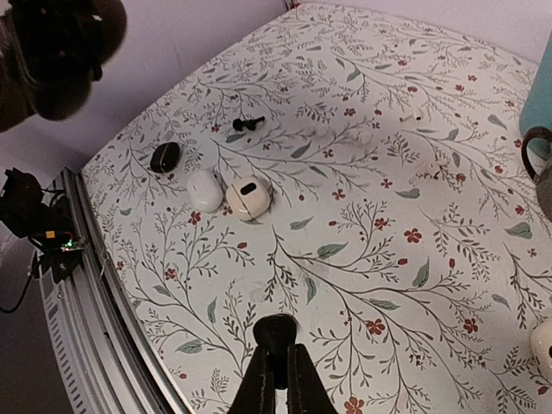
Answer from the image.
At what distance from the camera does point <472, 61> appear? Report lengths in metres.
0.374 m

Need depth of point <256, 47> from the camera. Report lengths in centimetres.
57.6 cm

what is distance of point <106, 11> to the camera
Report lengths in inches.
2.6 in

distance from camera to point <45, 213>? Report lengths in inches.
15.0 in

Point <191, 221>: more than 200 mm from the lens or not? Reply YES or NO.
YES

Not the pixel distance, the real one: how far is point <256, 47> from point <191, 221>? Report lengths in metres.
0.428 m

